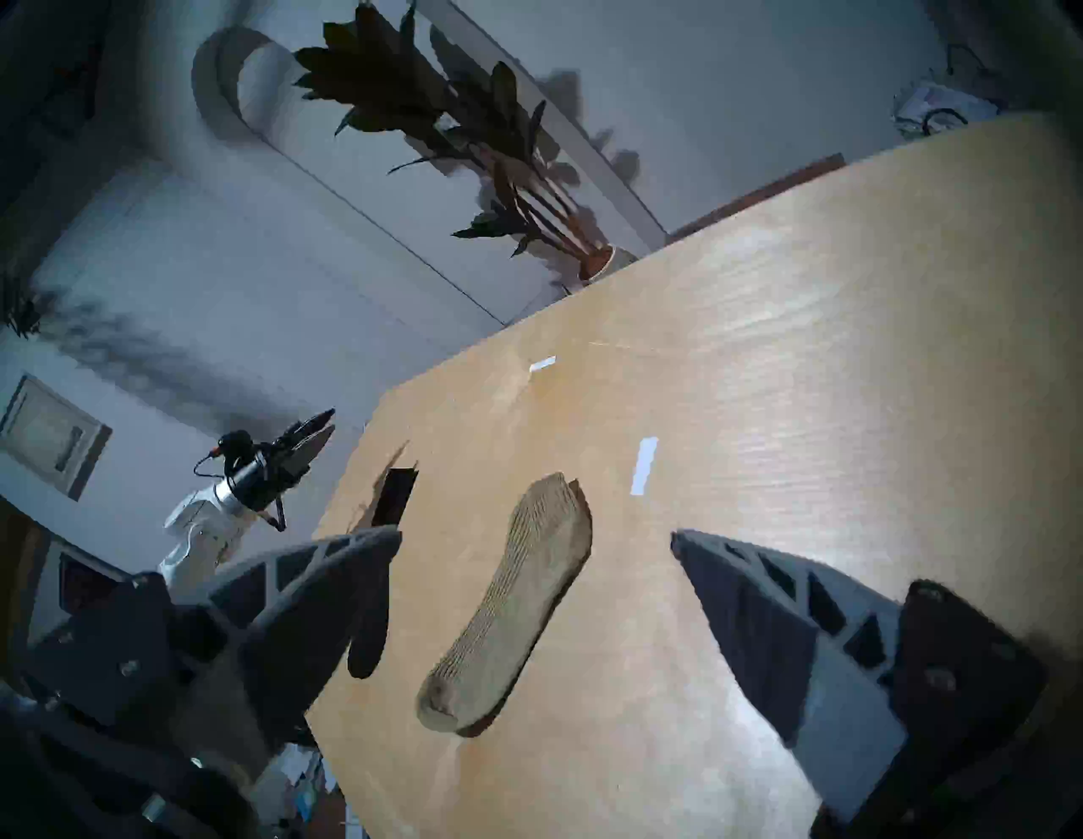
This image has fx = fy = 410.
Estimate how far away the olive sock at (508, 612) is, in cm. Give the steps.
Physical size ~ 21.1 cm
Endpoints: (446, 732), (578, 482)
Apparent size = sqrt((578 - 446)**2 + (732 - 482)**2) = 283 px
Depth = focal length * physical size / apparent size = 410 * 21.1 / 283 = 30.6 cm
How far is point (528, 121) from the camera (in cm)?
137.9
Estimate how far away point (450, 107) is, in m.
1.305
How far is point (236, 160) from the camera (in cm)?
184.4
